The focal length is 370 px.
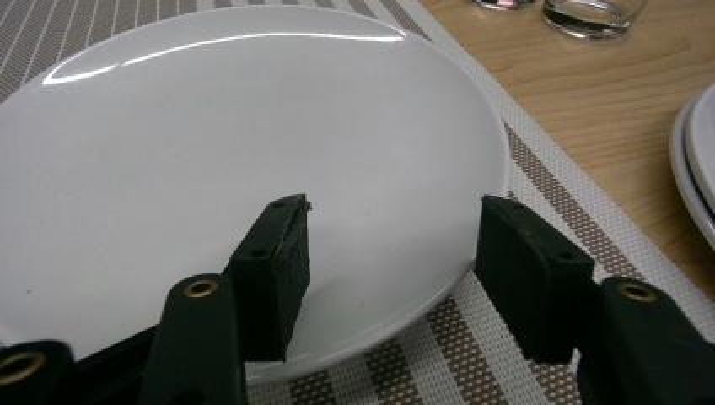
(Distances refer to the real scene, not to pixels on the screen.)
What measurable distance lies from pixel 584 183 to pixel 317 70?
5.39 inches

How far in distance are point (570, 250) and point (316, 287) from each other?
7.4 centimetres

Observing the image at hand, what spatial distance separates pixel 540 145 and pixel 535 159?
11 mm

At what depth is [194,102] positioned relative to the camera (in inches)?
6.78

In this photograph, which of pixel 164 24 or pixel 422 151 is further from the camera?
pixel 164 24

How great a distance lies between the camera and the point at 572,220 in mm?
142

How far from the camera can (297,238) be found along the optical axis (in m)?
0.081

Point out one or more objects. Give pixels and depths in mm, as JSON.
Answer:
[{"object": "white plate", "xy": [211, 152], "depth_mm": 153}, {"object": "woven mat", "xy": [473, 355], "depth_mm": 109}]

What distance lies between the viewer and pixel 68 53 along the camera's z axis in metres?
0.206

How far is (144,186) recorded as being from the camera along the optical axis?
0.457 feet

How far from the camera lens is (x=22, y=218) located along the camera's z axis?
0.122 m

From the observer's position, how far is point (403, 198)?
0.457ft

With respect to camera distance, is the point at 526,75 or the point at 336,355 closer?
the point at 336,355

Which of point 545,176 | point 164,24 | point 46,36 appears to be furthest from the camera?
point 46,36

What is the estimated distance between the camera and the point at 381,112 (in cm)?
17.2

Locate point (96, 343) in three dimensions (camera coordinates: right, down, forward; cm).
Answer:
(-6.0, 3.2, 8.4)

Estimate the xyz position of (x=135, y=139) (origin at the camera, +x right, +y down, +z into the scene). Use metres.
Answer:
(-0.095, -0.027, 0.155)

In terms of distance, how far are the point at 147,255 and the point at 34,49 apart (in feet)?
0.580
